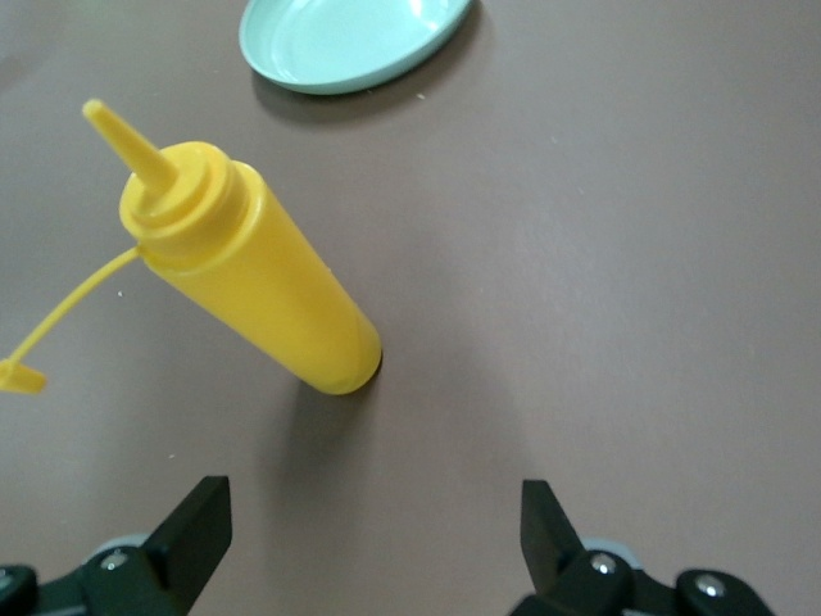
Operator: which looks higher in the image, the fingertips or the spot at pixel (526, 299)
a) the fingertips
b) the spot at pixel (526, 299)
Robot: b) the spot at pixel (526, 299)
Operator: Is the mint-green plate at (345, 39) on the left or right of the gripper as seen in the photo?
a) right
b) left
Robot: b) left
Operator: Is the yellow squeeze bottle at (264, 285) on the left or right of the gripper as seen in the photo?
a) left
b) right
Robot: a) left
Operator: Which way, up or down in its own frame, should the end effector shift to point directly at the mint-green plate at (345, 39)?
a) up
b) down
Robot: a) up
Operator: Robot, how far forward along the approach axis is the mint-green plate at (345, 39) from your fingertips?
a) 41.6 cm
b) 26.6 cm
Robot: b) 26.6 cm
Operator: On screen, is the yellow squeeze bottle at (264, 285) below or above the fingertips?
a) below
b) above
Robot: b) above
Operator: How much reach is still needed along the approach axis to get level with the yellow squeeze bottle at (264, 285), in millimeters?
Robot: 14 mm
